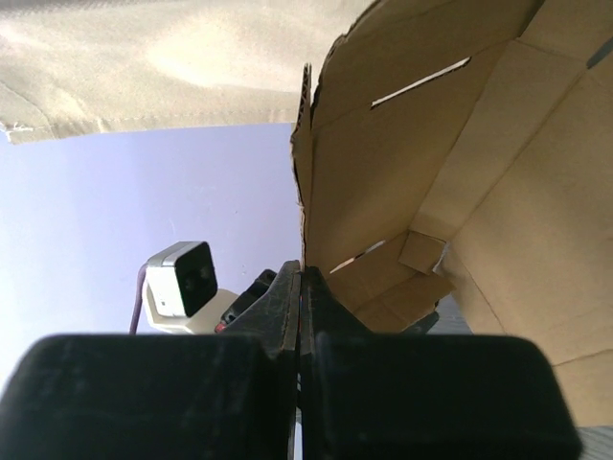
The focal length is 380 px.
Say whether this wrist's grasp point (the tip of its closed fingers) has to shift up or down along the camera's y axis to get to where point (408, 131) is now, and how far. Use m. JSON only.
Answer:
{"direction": "up", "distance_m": 0.050}

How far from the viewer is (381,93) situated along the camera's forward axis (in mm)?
102

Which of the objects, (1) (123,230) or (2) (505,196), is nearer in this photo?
(2) (505,196)

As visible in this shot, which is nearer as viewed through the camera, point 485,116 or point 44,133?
point 485,116

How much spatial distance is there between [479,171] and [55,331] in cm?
85.5

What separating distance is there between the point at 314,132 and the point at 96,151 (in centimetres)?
84.9

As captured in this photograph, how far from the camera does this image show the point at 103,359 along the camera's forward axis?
33 millimetres

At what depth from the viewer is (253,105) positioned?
0.788ft

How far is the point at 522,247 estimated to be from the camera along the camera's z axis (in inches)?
5.76

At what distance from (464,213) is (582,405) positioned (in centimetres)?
8.6

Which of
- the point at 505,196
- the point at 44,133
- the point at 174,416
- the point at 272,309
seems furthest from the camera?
the point at 44,133

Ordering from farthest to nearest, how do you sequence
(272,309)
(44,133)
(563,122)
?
(44,133) > (563,122) > (272,309)

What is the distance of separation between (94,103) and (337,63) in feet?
0.645

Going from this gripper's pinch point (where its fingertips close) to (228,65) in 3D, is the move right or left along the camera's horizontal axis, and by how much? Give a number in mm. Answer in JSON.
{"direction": "left", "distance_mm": 37}

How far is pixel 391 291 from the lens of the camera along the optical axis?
0.210 meters

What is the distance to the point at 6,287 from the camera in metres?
0.745

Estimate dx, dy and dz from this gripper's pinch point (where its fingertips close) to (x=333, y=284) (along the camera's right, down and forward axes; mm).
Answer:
(17, 11, 54)

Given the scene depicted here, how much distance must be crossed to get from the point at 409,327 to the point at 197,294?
137 millimetres

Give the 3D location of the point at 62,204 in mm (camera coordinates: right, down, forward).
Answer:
(-513, -52, 777)

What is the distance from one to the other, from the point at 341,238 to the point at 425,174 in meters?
0.046

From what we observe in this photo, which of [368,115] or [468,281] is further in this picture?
[468,281]

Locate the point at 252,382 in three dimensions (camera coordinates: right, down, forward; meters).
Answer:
(-0.006, 0.017, 0.041)

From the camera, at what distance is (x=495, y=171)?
147 millimetres

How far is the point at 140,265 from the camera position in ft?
2.534

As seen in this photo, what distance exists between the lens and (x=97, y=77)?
0.662ft

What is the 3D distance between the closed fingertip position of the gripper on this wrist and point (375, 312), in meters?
0.072

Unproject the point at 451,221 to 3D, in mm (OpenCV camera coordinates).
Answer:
(69, -4, 179)
